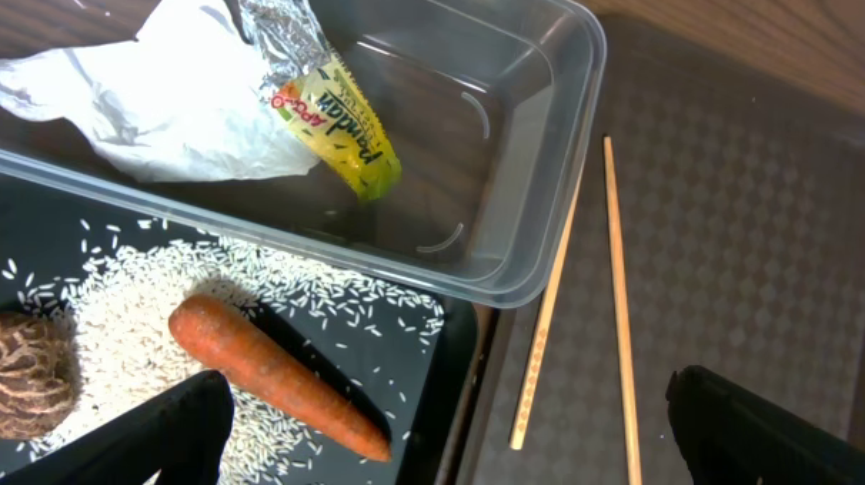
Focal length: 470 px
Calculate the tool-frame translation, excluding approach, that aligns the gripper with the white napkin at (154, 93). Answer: left 5.9 in, up 1.3 in
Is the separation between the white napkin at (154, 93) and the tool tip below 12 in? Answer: yes
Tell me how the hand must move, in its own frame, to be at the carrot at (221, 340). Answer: left 4.3 in, down 2.8 in, forward 4.1 in
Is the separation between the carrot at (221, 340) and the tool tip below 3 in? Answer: no
